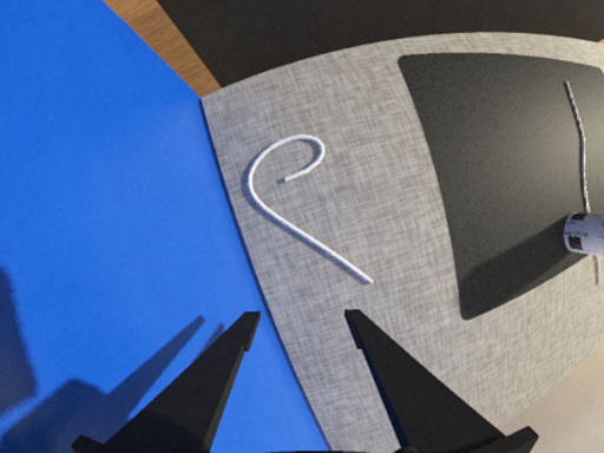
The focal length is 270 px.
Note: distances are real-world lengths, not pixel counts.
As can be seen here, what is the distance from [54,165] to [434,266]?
364 mm

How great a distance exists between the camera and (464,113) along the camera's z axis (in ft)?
0.980

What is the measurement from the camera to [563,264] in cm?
29.9

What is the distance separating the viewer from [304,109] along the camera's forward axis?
0.308 meters

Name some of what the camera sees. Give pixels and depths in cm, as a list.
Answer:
- can (585, 232): 24.3 cm

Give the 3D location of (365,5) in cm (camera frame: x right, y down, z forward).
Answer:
(11.8, -41.5, 37.7)

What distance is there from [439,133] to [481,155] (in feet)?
0.231

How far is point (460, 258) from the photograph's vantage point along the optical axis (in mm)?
307

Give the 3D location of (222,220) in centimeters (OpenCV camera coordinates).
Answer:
(-8.6, -0.7, 28.2)

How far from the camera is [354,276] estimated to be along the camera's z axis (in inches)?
12.37

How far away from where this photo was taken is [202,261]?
201 millimetres

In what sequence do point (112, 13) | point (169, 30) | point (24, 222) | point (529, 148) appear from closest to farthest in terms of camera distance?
point (24, 222) < point (112, 13) < point (529, 148) < point (169, 30)

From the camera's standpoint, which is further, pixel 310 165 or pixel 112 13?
pixel 310 165

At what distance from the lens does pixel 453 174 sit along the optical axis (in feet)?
0.994

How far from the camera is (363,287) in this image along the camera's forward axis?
1.031ft

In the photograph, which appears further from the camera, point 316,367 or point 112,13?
point 316,367

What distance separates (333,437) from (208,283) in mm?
330

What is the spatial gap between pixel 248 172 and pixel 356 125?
5.63 inches
